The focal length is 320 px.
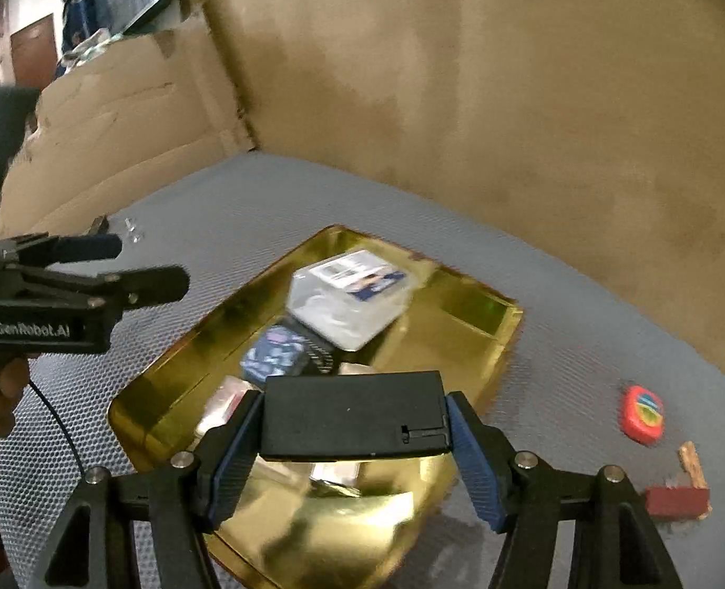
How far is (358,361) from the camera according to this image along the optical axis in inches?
9.65

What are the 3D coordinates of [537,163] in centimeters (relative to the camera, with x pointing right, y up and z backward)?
(18.6, 14.0, -28.8)

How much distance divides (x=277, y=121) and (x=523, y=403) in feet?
1.784

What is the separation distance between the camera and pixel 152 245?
0.354m

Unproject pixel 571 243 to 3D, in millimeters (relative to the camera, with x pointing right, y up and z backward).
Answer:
(239, 59, -312)

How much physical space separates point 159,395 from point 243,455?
12.8 centimetres

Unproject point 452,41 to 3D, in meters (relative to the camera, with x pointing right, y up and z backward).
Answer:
(0.095, 0.266, -0.252)

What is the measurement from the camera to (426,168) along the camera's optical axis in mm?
384

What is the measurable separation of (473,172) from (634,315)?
258mm

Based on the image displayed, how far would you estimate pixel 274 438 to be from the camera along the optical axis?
0.098m

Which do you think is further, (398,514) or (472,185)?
(472,185)

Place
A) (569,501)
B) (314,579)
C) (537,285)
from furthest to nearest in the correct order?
(537,285)
(314,579)
(569,501)

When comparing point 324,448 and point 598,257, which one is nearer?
point 324,448

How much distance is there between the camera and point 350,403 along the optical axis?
0.107 meters

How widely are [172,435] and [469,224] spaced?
372mm

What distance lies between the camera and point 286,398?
0.354 ft

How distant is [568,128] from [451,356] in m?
0.253

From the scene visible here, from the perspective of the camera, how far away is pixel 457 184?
1.217 feet

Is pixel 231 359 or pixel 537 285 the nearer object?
pixel 231 359

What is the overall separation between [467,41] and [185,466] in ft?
1.262

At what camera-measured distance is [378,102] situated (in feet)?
1.184

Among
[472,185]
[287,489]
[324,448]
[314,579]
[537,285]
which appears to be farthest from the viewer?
[472,185]

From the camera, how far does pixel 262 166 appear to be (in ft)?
1.622
